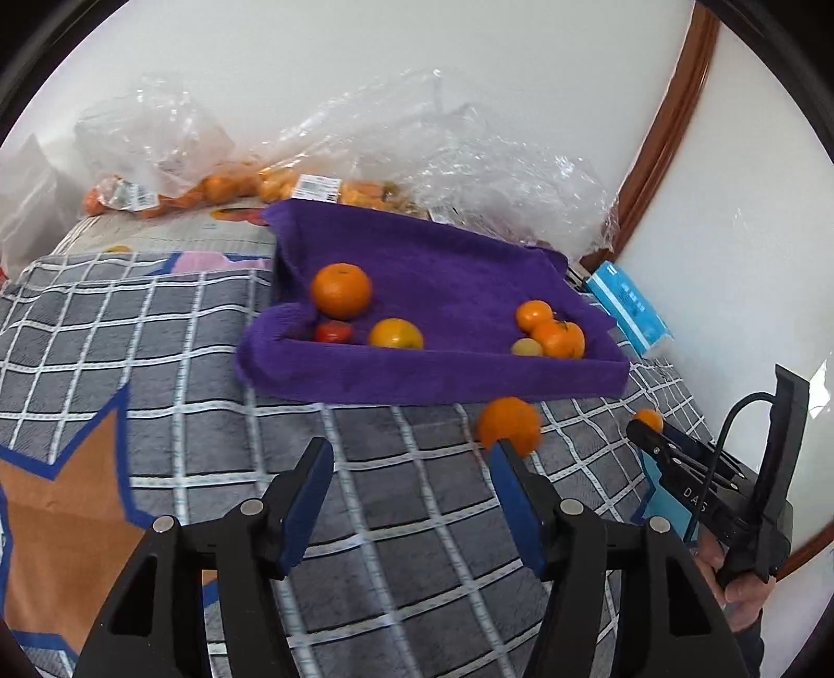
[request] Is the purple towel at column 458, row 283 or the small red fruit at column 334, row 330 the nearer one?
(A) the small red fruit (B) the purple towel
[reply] A
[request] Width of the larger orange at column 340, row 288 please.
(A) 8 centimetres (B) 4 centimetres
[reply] B
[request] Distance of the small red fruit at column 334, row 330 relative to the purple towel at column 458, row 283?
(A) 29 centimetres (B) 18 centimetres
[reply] B
